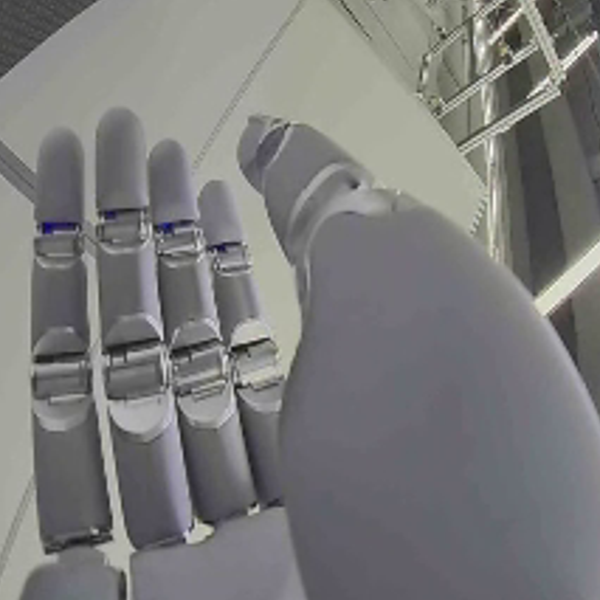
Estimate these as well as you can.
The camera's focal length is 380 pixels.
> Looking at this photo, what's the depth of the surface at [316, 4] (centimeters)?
Around 124.8 cm
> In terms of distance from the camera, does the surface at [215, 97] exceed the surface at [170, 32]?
Yes
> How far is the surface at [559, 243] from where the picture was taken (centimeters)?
Around 218.3 cm
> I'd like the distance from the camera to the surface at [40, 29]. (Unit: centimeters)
Around 30.7 cm
